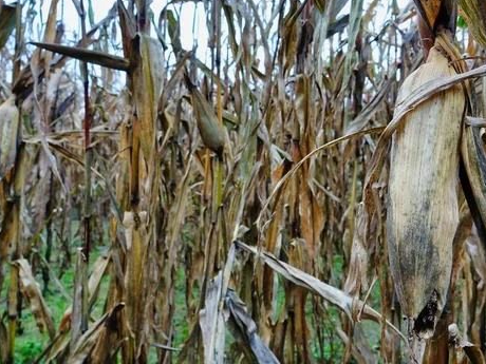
Give me the depth of the brown leaf @ (35, 298). (in centimetres) Leave out the unit. 158.8
which one is more distant point (129, 56) or the dried corn husk @ (426, 195) point (129, 56)
Camera-to-point (132, 119) range in centimetres? Leave out the unit. 121.0
